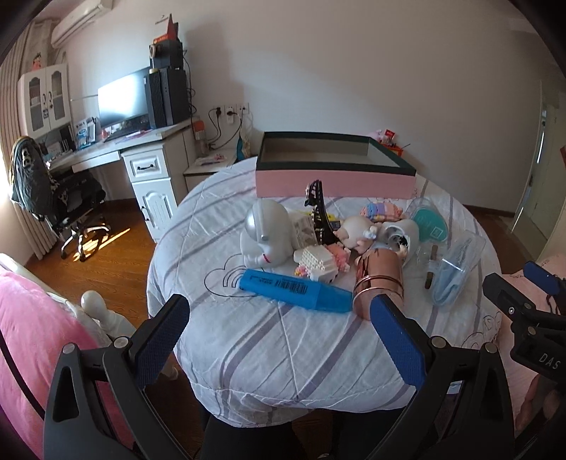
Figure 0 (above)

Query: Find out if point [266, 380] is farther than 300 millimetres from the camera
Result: no
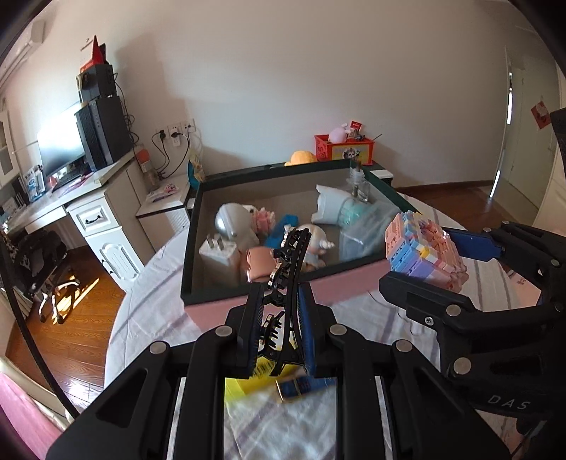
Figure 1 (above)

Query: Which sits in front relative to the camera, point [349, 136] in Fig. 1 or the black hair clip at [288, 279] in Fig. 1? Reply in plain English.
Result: the black hair clip at [288, 279] in Fig. 1
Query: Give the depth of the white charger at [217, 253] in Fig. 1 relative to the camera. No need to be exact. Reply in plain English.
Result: 220 millimetres.
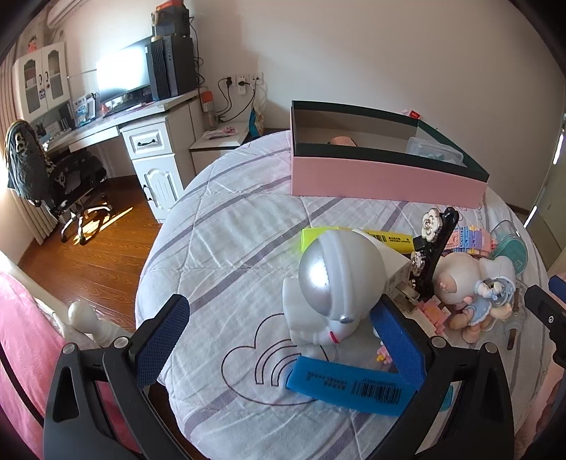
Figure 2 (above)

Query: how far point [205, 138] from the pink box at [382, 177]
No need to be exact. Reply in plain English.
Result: It comes to 1153 millimetres.
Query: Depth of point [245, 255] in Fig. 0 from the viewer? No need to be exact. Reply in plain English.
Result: 224 millimetres.
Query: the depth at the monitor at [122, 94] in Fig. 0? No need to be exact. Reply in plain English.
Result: About 1039 millimetres.
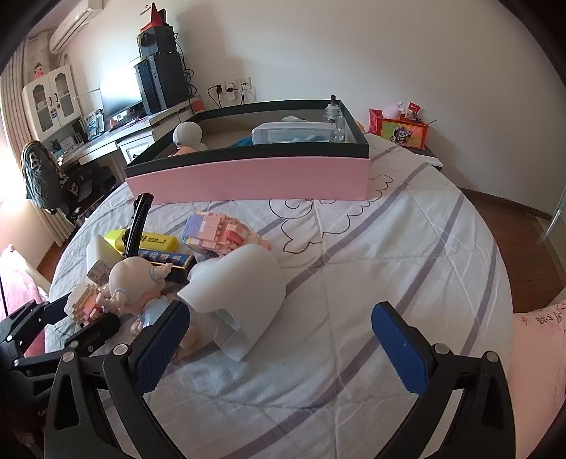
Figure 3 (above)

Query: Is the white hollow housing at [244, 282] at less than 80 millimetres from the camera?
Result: no
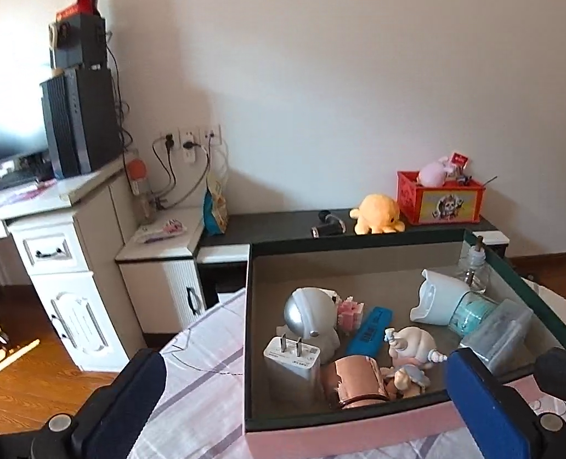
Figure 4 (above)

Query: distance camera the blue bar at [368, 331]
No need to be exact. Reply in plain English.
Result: Depth: 300 millimetres.
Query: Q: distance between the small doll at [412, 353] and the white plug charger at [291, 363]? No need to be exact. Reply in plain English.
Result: Approximately 100 millimetres.
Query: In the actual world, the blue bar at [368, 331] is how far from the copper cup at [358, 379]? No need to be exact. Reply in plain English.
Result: roughly 83 millimetres
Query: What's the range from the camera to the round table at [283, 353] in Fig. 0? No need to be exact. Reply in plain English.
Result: I'd estimate 151 millimetres.
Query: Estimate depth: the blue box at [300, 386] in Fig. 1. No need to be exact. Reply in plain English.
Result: It's 143 millimetres away.
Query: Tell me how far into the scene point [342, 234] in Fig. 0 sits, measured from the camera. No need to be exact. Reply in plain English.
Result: Close to 222 millimetres.
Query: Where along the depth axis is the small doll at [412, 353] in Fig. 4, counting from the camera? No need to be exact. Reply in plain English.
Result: Roughly 246 millimetres.
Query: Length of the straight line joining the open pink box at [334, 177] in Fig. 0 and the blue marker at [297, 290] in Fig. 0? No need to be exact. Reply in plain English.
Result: approx 214 millimetres
